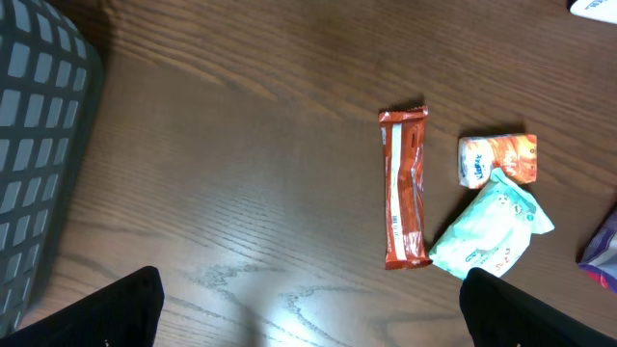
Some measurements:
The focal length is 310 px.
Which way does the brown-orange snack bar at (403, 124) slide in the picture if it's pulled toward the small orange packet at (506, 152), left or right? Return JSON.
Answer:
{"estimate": "right"}
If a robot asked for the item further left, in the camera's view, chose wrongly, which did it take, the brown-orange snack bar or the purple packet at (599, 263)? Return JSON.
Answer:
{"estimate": "the purple packet"}
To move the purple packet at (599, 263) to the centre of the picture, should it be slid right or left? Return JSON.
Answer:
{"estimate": "left"}
